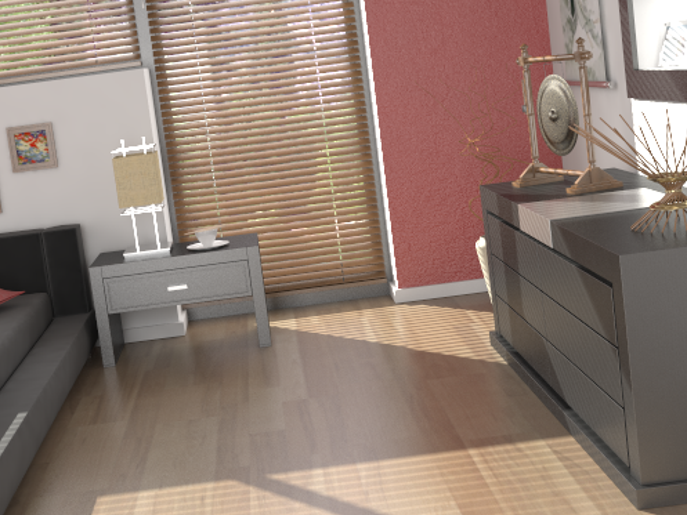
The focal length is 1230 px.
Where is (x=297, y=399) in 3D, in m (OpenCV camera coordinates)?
(-0.16, 0.49, 4.22)

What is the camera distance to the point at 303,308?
5.75 m

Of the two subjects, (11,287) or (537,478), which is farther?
(11,287)

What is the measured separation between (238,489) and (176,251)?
187 centimetres

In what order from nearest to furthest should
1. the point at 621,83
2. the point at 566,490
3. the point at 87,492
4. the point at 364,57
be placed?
1. the point at 566,490
2. the point at 87,492
3. the point at 621,83
4. the point at 364,57

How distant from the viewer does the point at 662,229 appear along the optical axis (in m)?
3.10

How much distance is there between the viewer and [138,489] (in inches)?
137

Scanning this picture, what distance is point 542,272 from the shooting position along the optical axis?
371 centimetres

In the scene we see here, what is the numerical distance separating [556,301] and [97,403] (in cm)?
179

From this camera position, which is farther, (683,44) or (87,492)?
(683,44)

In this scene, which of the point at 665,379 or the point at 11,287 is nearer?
the point at 665,379

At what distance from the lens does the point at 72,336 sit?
4794 mm

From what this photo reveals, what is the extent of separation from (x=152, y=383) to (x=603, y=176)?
185 centimetres

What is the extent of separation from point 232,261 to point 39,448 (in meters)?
1.30

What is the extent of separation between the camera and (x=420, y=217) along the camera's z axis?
5.58 m

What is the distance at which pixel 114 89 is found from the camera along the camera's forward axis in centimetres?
528

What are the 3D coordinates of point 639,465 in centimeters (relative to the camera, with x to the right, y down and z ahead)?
(69, 49, 297)

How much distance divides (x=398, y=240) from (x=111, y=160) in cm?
134

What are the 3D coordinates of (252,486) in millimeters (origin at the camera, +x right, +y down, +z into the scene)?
(-254, 635, 3405)

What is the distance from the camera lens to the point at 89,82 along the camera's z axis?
5.27 meters

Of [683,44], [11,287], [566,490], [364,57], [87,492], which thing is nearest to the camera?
[566,490]

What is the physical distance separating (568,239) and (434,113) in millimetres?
2261

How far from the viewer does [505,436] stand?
3592 millimetres
